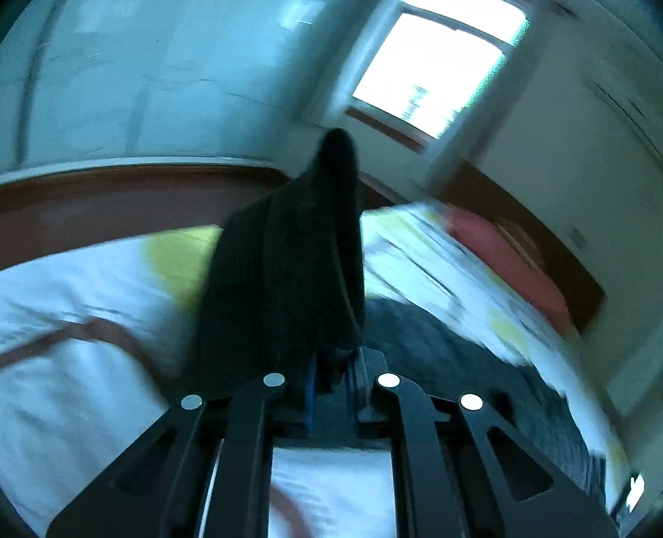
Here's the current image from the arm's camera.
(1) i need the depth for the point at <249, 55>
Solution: 120 cm
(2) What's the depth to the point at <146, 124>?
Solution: 106 cm
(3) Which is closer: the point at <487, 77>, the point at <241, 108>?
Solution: the point at <487, 77>
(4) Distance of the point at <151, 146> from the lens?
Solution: 119 cm
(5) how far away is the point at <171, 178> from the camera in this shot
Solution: 141 cm
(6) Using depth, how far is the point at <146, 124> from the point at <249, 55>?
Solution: 76 cm
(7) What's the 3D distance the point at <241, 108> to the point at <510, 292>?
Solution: 191 cm
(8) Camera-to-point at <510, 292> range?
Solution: 91 cm
